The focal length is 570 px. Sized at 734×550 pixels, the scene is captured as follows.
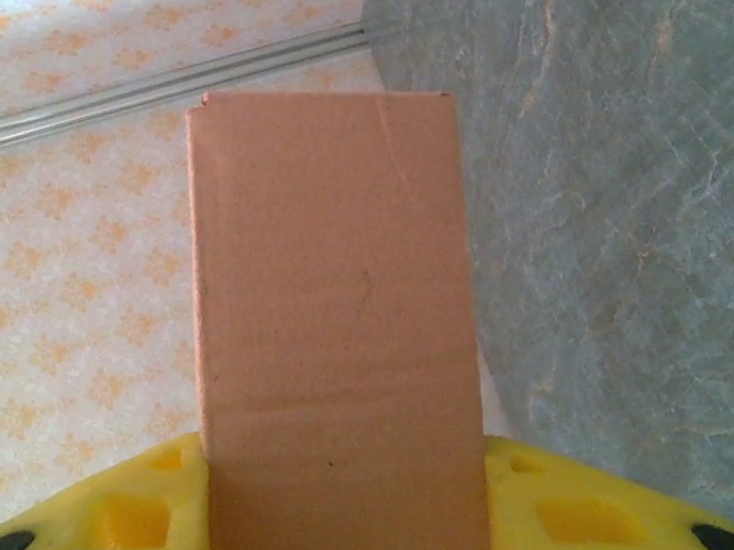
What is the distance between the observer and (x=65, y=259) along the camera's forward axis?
2.641 feet

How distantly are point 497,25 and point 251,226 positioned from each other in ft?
1.53

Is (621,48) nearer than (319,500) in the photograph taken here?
No

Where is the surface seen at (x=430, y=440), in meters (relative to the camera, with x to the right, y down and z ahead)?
(0.010, 0.025, 0.086)

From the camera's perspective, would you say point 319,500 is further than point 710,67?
No

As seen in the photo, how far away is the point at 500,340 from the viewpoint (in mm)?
743

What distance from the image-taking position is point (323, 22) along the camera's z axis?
0.84 meters

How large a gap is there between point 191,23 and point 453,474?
0.79 m

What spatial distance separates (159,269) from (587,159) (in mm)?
619

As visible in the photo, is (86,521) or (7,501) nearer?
(86,521)

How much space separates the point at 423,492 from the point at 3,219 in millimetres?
898

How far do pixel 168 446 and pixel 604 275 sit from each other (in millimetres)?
432

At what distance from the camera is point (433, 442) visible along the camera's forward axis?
8.6 centimetres

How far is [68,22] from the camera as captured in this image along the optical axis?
2.127 ft

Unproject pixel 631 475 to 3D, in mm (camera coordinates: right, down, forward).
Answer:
(240, 182, 525)

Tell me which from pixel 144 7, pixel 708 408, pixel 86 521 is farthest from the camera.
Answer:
pixel 144 7

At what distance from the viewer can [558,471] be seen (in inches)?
3.05

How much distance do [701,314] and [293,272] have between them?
0.36 metres

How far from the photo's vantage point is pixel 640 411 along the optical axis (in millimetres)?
474

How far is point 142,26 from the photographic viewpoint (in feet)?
2.31

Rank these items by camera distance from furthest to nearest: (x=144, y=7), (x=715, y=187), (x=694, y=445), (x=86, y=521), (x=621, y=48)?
(x=144, y=7) → (x=694, y=445) → (x=621, y=48) → (x=715, y=187) → (x=86, y=521)

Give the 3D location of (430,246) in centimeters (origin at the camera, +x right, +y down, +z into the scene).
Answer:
(1.0, -0.4, 8.7)

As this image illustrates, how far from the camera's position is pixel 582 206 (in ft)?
1.48
